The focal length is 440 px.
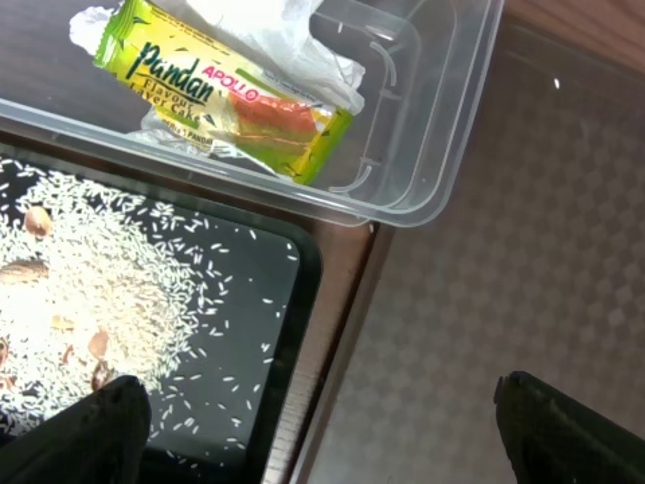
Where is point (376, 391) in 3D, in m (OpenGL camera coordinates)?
(0.037, -0.103, -0.300)

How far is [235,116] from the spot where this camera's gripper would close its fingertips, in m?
0.194

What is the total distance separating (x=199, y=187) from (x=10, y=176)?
11.4 cm

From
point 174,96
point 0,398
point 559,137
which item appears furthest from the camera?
point 559,137

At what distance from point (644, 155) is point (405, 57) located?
0.634ft

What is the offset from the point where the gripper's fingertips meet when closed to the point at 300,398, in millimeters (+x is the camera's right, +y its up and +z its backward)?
(-13, -71, -198)

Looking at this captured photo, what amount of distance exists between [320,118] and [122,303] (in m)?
0.169

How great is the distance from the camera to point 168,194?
27.7 cm

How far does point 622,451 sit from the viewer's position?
6.2cm

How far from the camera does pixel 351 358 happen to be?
29.7cm

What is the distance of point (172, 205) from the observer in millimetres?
277

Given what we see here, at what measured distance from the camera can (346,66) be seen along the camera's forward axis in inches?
10.25

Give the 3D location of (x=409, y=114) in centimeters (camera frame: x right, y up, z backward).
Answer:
(5.6, 8.2, -28.1)

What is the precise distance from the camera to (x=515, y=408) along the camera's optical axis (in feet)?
0.293

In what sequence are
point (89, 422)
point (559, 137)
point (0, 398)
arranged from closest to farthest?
point (89, 422)
point (0, 398)
point (559, 137)

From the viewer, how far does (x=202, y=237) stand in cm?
28.0

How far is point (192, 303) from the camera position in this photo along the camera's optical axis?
0.281 m

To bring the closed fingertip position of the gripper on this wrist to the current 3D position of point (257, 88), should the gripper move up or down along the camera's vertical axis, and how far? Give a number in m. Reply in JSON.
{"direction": "up", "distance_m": 0.122}

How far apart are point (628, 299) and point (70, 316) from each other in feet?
1.275

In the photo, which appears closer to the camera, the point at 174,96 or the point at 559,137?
the point at 174,96

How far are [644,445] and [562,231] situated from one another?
0.282m

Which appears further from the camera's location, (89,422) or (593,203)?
(593,203)

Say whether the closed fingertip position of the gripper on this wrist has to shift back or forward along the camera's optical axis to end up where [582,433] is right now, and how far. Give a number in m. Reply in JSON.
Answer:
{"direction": "back", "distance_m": 0.028}

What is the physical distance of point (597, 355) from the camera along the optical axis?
0.321 meters

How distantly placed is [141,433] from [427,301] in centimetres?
23.2

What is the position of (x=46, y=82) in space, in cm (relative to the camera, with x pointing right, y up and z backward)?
(-16.9, 9.8, -26.4)

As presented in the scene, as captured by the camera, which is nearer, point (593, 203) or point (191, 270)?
point (191, 270)
